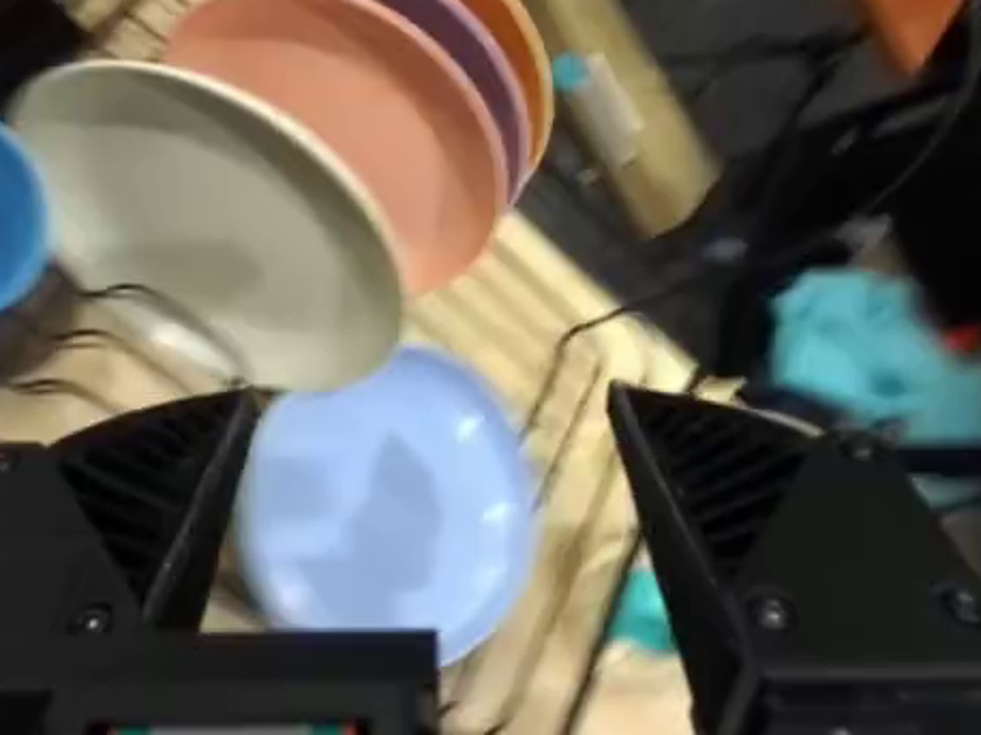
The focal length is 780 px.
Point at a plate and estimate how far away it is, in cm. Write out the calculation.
Pixel: (213, 211)
Endpoints: (15, 107), (397, 336)
Apparent span = √((397 - 15)² + (336 - 107)²) = 445 px
Physical span ≈ 17.5 cm
Distance = focal length · physical span / apparent span = 780 · 17.5 / 445 = 30.7 cm
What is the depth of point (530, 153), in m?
0.38
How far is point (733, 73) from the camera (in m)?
2.36
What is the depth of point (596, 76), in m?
1.86
